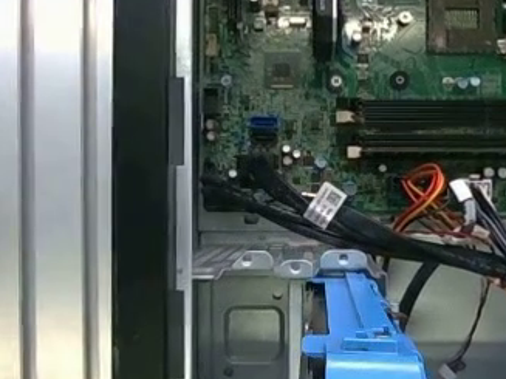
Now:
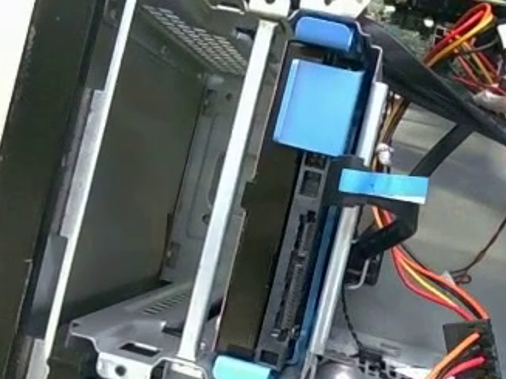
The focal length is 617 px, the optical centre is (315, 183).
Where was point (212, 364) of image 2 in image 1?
out of view
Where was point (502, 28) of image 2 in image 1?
[454, 184]
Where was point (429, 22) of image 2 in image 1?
[383, 168]
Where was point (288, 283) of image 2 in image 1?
out of view
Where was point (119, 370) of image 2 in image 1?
out of view
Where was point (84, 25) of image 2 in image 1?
[157, 337]
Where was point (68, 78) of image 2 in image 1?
out of view
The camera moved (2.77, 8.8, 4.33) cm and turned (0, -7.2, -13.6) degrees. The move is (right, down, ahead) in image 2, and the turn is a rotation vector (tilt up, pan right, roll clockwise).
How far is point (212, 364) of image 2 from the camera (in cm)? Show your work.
Match in image 1: out of view, so can't triangulate
Estimated depth ~ 18.6 cm
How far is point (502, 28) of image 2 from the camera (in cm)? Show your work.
Match in image 1: (454, 184)
Lens distortion: small
Without the rotation = (454, 184) rotated by (0, 7.2, 13.6) degrees = (533, 227)
Shift in y = 227 - 28 = 199 px
Pixels from centre = 227 - 183 = 44 px
Depth = (focal length * move down - pixels from centre * move ahead) / shift = (617 * 8.8 - 44 * 4.33) / 199 = (5429.6 - 190.52) / 199 = 5239.08 / 199 = 26.3 cm
